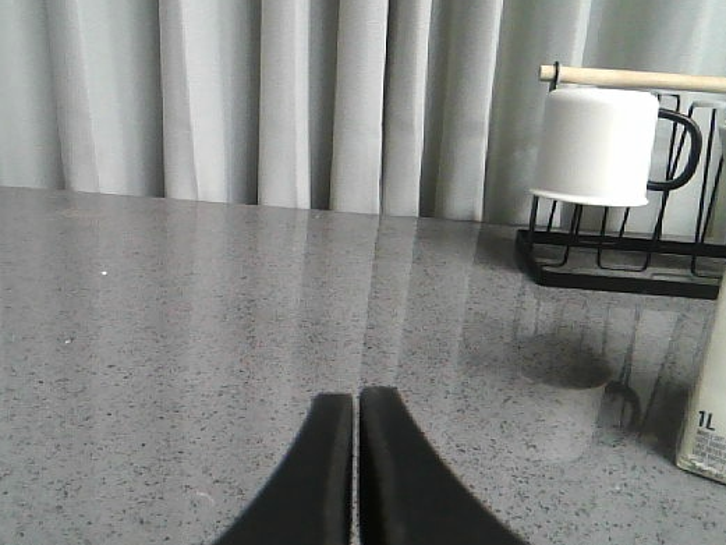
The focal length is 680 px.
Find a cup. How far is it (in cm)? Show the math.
Pixel: (598, 131)
Edges: (610, 206), (629, 90)
Apparent size = √((629 - 610)² + (206 - 90)²) = 118 px
Physical size ≈ 8.9 cm
Distance from the camera = focal length · physical size / apparent size = 680 · 8.9 / 118 = 51.3 cm
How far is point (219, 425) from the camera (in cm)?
35.1
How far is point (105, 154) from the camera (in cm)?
77.8
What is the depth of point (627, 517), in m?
0.304
